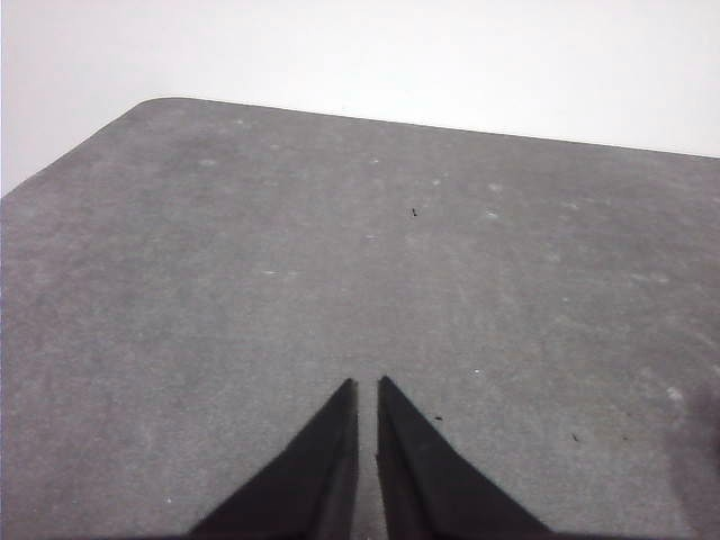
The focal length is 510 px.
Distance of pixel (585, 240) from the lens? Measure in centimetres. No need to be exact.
In this image, the depth of pixel (585, 240) is roughly 47 centimetres.

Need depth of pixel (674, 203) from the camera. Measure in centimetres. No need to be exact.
Pixel (674, 203) is at a depth of 57 centimetres.

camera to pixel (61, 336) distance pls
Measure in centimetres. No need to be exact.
Looking through the camera, pixel (61, 336) is about 30 centimetres away.

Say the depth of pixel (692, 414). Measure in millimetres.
Measured from the camera, pixel (692, 414) is 298 millimetres away.

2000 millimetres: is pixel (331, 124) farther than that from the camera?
No

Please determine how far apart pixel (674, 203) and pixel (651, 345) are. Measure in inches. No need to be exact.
The real-world distance between pixel (674, 203) and pixel (651, 345) is approximately 12 inches.

